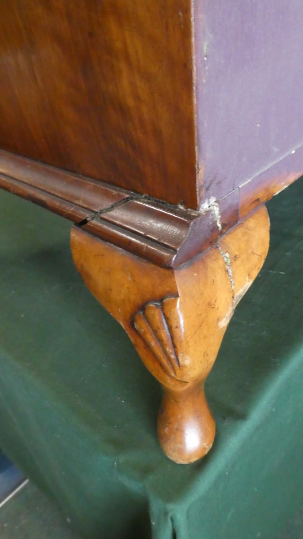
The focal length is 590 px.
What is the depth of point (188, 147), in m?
0.396
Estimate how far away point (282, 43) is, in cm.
41.8
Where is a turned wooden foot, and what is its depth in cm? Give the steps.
Pixel: (176, 318)
Edge pixels: (174, 270), (185, 462)
Apparent size = sqrt((185 - 174)**2 + (462 - 270)**2) = 192 px
Physical size ~ 15.4 cm
Depth = focal length * physical size / apparent size = 590 * 15.4 / 192 = 47.3 cm
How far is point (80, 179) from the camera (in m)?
0.507
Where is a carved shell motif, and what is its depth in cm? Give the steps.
Pixel: (160, 331)
Edge pixels: (155, 301), (170, 376)
Apparent size = sqrt((170 - 155)**2 + (376 - 301)**2) = 76 px
Physical size ~ 5.8 cm
Depth = focal length * physical size / apparent size = 590 * 5.8 / 76 = 45.0 cm
